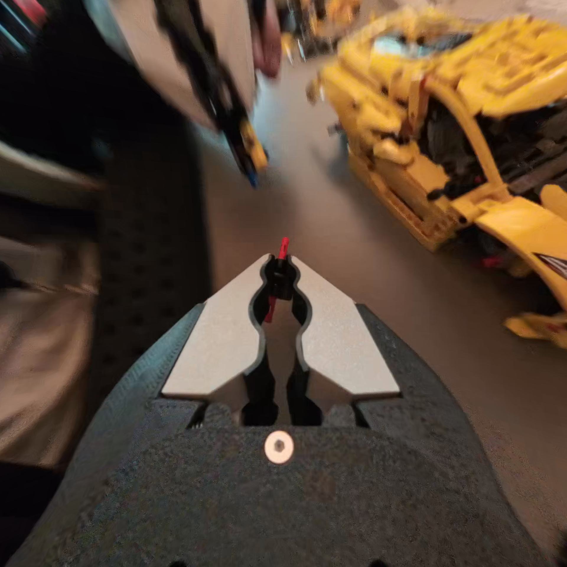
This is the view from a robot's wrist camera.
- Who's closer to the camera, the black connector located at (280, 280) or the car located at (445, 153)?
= black connector
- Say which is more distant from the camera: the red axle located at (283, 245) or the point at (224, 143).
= point at (224, 143)
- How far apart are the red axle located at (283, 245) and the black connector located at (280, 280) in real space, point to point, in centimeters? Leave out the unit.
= 3.5
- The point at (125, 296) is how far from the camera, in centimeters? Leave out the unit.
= 18.3
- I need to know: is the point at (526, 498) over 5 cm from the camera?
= Yes
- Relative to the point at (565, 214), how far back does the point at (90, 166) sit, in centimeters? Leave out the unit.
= 16.7
